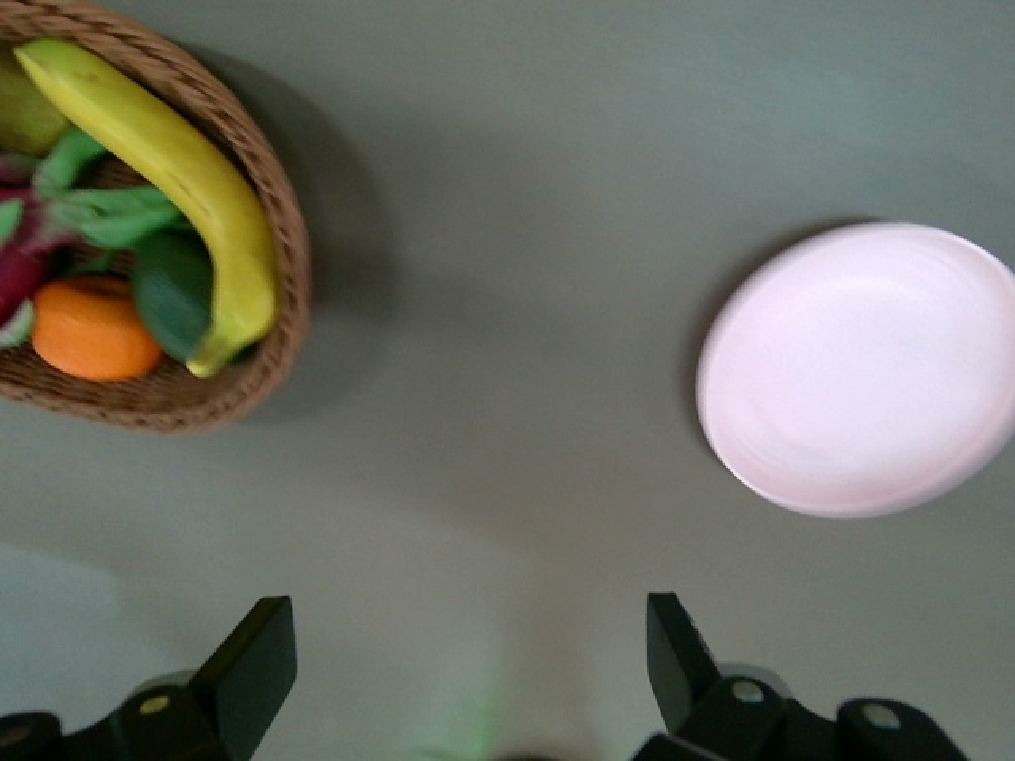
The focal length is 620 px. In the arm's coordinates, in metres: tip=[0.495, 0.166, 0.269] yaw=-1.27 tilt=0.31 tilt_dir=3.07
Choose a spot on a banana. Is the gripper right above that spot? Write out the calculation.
Banana: at (97, 95)
Spot straight below the gripper: (536, 315)
Error right in the image ~ -0.225 m
Error up in the image ~ 0.135 m
Image right, in the arm's axes = (cos(yaw), sin(yaw)) = (cos(-1.27), sin(-1.27)) = (0.296, -0.955)
Image up, in the arm's axes = (-sin(yaw), cos(yaw)) = (0.955, 0.296)
Move = error right * image right + error up * image up = -0.225 * (0.296, -0.955) + 0.135 * (0.955, 0.296) = (0.062, 0.255) m
New position = tip + move = (0.495, 0.166) + (0.062, 0.255) = (0.557, 0.421) m
Length of the move = sqrt(0.062**2 + 0.255**2) = 0.262 m
Lined up (within 0.02 m)? 0.262 >= 0.02, so no
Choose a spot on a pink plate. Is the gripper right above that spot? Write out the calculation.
Pink plate: at (858, 365)
Spot straight below the gripper: (536, 315)
Error right in the image ~ 0.211 m
Error up in the image ~ -0.027 m
Image right, in the arm's axes = (cos(yaw), sin(yaw)) = (cos(-1.27), sin(-1.27)) = (0.296, -0.955)
Image up, in the arm's axes = (-sin(yaw), cos(yaw)) = (0.955, 0.296)
Move = error right * image right + error up * image up = 0.211 * (0.296, -0.955) + (-0.027) * (0.955, 0.296) = (0.037, -0.209) m
New position = tip + move = (0.495, 0.166) + (0.037, -0.209) = (0.532, -0.043) m
Length of the move = sqrt(0.037**2 + (-0.209)**2) = 0.212 m
Lined up (within 0.02 m)? 0.212 >= 0.02, so no
